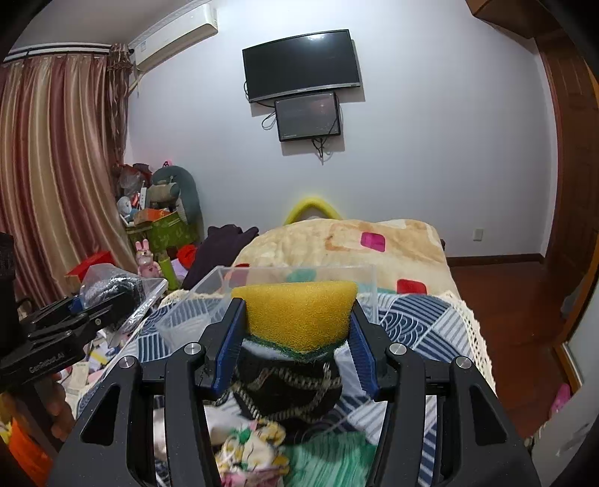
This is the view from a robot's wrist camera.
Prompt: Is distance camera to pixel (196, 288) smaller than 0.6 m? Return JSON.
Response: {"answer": true}

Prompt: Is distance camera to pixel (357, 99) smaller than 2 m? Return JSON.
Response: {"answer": true}

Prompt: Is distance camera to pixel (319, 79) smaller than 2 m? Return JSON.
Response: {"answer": true}

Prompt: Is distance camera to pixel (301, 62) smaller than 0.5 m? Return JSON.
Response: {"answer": false}

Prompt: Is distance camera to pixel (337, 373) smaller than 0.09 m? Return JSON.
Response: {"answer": false}

